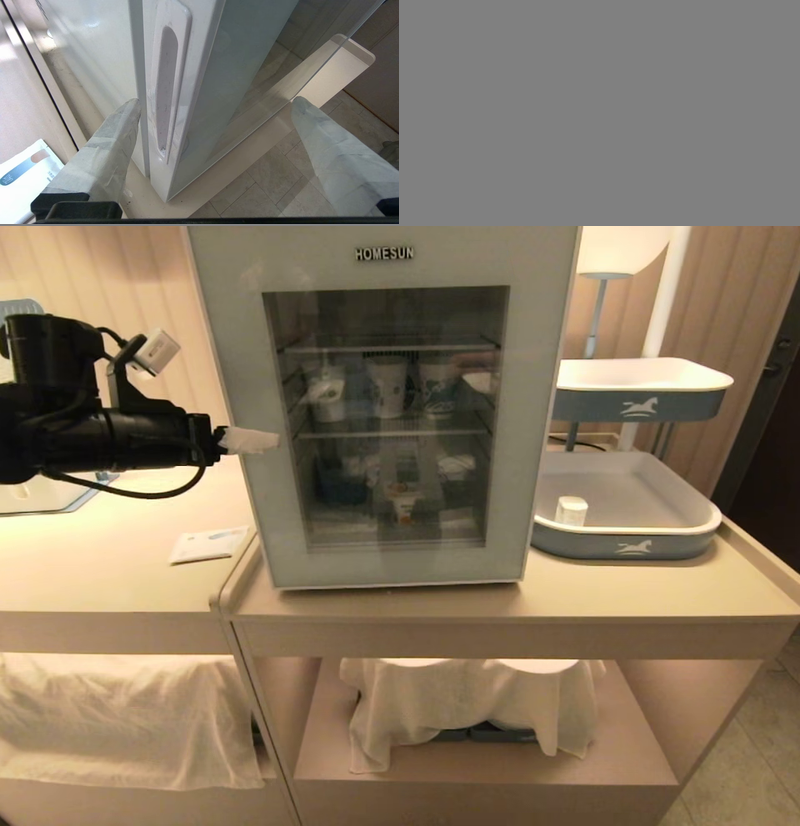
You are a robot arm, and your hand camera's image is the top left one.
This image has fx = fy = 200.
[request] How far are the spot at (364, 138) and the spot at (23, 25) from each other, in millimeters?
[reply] 2246
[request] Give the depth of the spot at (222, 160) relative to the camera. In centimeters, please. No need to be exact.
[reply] 39
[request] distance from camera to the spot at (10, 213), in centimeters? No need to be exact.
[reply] 28
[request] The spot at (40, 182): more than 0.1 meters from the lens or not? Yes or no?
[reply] yes
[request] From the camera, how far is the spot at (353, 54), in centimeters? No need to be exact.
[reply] 67
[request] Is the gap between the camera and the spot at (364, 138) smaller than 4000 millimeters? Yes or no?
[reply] yes
